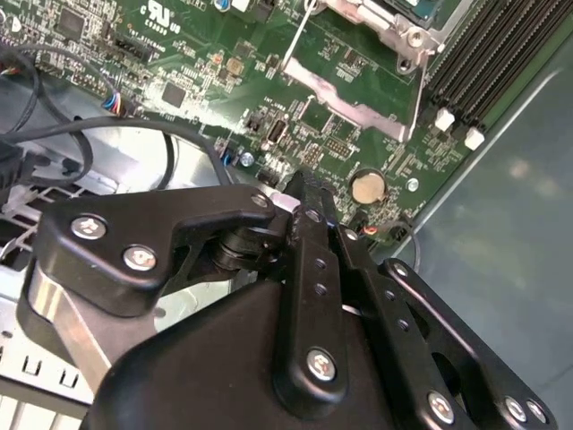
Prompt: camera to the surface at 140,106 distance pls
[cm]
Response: 19.6 centimeters

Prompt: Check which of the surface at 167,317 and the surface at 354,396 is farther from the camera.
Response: The surface at 167,317

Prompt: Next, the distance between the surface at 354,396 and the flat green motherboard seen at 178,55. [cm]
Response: 17.8 centimeters

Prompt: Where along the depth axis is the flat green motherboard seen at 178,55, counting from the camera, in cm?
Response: 18.3 centimeters

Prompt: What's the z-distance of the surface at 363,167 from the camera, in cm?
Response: 21.1 centimeters

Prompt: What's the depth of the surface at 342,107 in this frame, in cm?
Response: 13.9 centimeters

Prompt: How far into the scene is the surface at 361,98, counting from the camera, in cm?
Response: 19.2 centimeters

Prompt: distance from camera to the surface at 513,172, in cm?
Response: 17.2 centimeters

